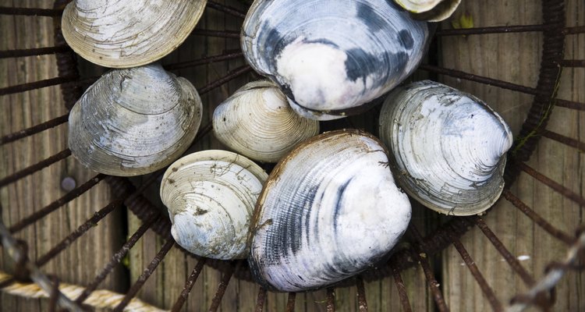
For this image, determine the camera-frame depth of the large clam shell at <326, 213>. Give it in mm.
It's about 428 millimeters away.
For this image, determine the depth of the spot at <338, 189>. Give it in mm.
It's about 428 millimeters away.
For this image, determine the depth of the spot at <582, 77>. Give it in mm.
It's about 469 millimeters away.
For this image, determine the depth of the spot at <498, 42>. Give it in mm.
It's about 474 millimeters away.
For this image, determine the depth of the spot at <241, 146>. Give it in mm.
It's about 458 millimeters away.
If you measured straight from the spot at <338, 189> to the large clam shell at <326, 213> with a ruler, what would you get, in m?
0.014 meters or so.
